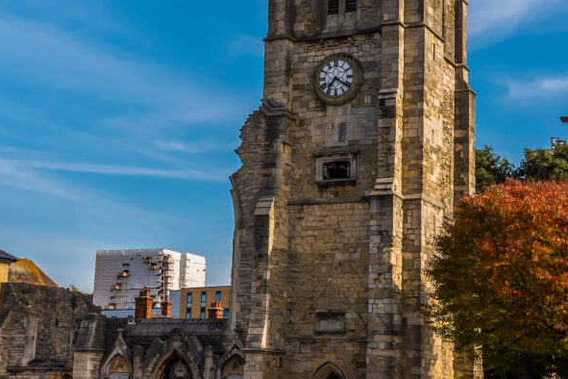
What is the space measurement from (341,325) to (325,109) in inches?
352

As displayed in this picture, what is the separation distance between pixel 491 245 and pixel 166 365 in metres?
15.5

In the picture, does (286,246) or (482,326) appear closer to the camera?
(482,326)

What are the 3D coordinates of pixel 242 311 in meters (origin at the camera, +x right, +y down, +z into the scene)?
(-1.68, 4.98, 37.59)

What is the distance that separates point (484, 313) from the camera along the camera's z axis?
29.1 m

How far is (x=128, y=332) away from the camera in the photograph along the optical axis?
130 feet

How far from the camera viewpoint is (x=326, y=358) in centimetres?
3526

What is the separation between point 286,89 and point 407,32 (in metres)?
5.61

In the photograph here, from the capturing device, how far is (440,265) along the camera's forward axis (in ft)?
106

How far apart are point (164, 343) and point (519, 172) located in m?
23.1

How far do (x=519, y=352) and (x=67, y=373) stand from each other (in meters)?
19.1

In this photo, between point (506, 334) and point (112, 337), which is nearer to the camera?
point (506, 334)

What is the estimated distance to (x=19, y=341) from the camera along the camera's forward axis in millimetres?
39332

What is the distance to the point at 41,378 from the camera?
39.0 meters

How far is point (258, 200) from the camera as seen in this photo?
3684 cm

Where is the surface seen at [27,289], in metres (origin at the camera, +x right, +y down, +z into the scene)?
(-11.12, 4.30, 40.21)

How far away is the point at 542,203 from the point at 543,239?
1555 mm

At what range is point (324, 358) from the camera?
116 ft

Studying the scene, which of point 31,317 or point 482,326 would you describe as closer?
point 482,326

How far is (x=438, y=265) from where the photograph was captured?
107 feet

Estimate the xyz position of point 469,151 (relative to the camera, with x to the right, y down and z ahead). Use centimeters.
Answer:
(826, -169, 4015)
